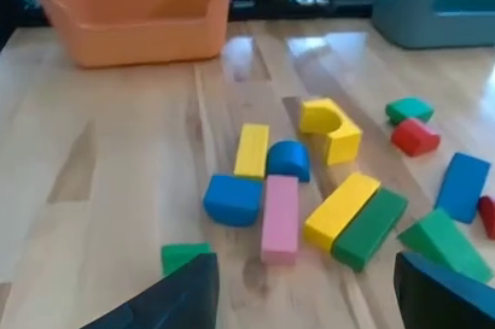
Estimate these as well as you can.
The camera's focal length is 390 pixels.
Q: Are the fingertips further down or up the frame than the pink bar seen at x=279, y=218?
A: Down.
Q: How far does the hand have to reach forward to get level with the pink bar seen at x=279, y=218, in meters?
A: 0.163
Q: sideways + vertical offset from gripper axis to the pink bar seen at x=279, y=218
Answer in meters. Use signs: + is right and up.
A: (-0.007, -0.055)
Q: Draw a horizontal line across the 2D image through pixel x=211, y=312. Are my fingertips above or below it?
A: Above.
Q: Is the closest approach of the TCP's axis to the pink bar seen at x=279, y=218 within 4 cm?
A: No.
